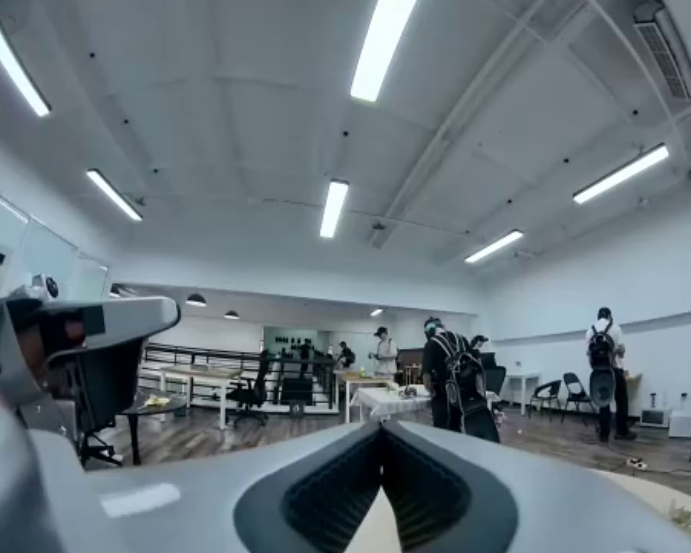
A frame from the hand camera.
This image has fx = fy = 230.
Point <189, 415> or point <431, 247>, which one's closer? point <189, 415>
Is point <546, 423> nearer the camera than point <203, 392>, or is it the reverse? point <546, 423>
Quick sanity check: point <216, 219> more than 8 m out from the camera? no
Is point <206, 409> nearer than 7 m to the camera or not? yes
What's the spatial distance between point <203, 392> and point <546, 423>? 6.01 m
